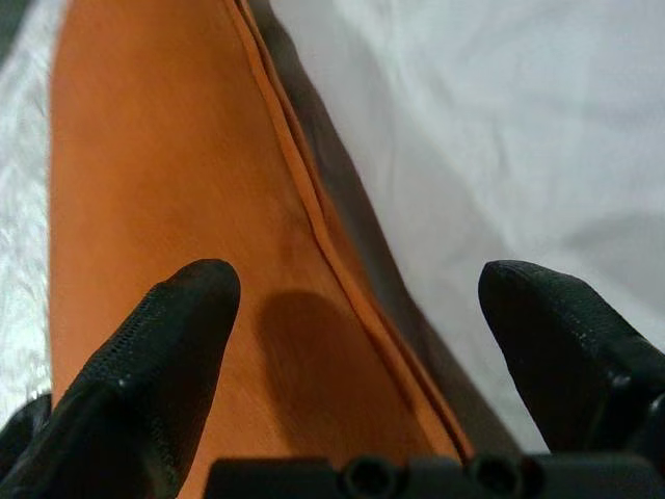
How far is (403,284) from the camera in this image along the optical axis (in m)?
0.18

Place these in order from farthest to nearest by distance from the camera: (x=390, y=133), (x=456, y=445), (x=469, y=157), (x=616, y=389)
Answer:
(x=390, y=133)
(x=469, y=157)
(x=456, y=445)
(x=616, y=389)

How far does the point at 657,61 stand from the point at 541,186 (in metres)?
0.05

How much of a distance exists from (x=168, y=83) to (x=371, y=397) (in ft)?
0.50

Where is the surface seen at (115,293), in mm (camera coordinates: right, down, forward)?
(-72, 15, 139)

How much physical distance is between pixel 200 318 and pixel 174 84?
0.456ft

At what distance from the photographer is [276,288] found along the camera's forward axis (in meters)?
0.13

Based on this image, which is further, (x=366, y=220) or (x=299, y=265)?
(x=366, y=220)

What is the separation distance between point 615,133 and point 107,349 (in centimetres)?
14.9

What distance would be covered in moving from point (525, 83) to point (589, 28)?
0.93 inches

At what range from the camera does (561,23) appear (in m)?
0.14

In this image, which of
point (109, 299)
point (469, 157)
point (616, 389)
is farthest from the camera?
point (469, 157)

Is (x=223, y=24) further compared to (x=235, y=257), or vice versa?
(x=223, y=24)

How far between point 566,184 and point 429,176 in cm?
5.4

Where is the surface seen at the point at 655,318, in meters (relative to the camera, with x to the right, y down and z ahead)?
(0.096, 0.021, 0.124)

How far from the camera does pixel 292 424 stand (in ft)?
0.37

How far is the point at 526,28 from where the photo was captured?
150mm

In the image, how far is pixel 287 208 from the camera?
0.15 m

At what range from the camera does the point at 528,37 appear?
150mm

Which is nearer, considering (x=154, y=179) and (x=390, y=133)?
(x=154, y=179)

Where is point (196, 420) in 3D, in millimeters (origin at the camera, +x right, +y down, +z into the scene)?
(-25, 31, 76)

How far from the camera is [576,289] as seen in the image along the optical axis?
0.08m

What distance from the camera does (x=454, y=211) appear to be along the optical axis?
0.17 metres
